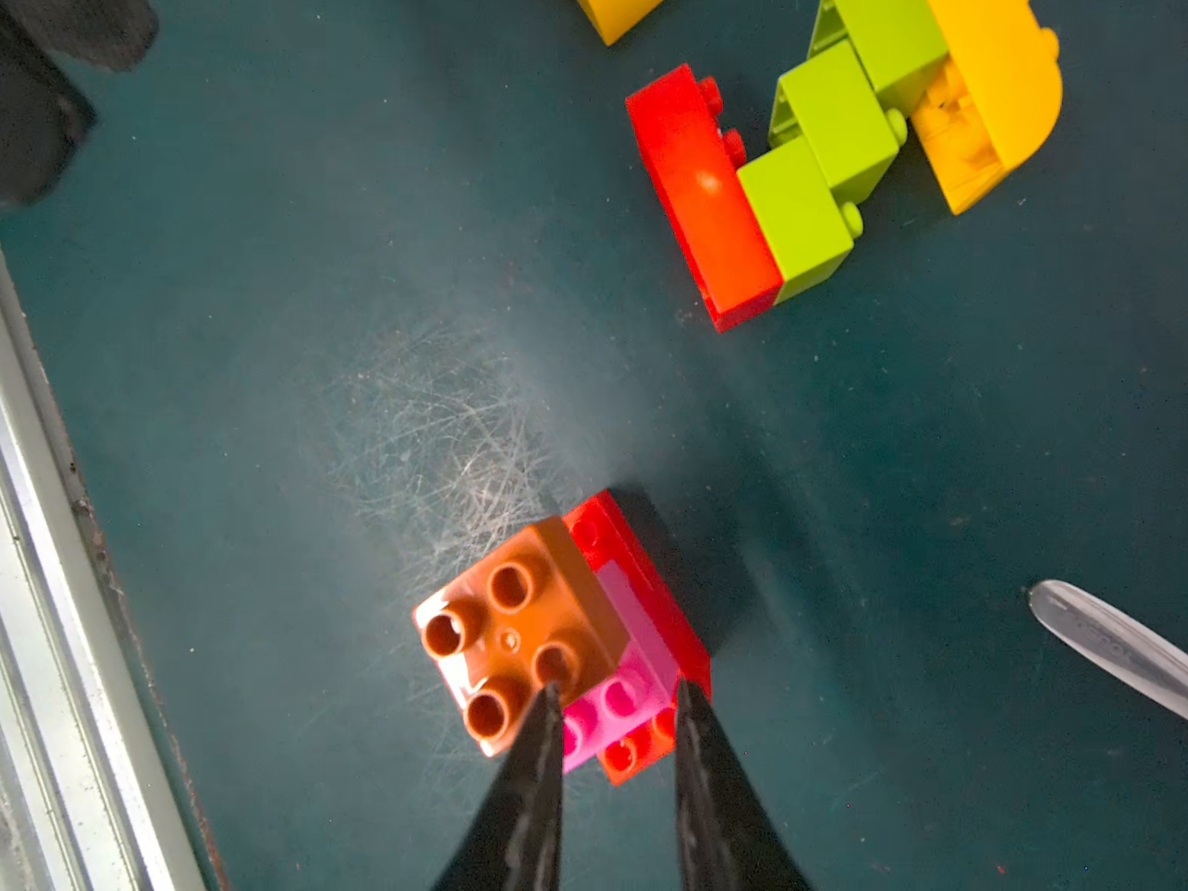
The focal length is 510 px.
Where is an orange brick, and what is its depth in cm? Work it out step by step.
Pixel: (521, 625)
Opposite edges: (473, 566), (568, 702)
Size in the image = √((568 − 473)² + (702 − 566)²) = 166 px
Real size ≈ 2.8 cm
Distance = focal length × real size ÷ size in the image = 510 × 2.8 ÷ 166 = 8.6 cm
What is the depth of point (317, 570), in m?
0.198
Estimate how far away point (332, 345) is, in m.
0.198
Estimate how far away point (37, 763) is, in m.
0.222
